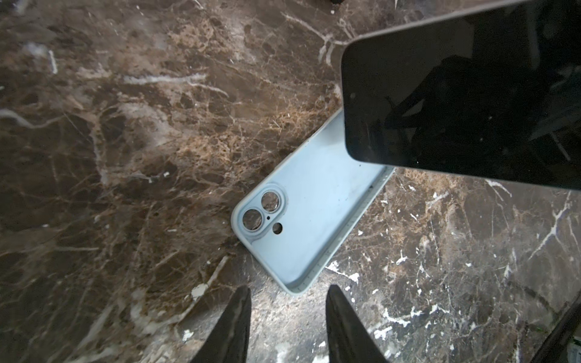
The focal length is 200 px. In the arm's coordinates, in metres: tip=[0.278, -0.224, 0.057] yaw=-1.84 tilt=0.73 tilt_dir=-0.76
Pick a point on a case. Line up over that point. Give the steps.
Case: pixel (314, 220)
Where the gripper would land: (257, 273)
Gap right in the image ≈ 0.045 m
Gap up in the image ≈ 0.032 m
Image right, in the arm's axes = (cos(yaw), sin(yaw)) = (cos(-1.84), sin(-1.84)) = (-0.266, -0.964)
Image up, in the arm's axes = (-sin(yaw), cos(yaw)) = (0.964, -0.266)
Move = gap right × image right + gap up × image up = 0.045 × (-0.266, -0.964) + 0.032 × (0.964, -0.266) = (0.019, -0.052) m
Target = tip + move = (0.278, -0.224) + (0.019, -0.052) = (0.297, -0.276) m
Length of the move = √(0.019² + (-0.052)²) = 0.055 m
Lined up to begin with (within 0.02 m)? 0.055 ≥ 0.02, so no
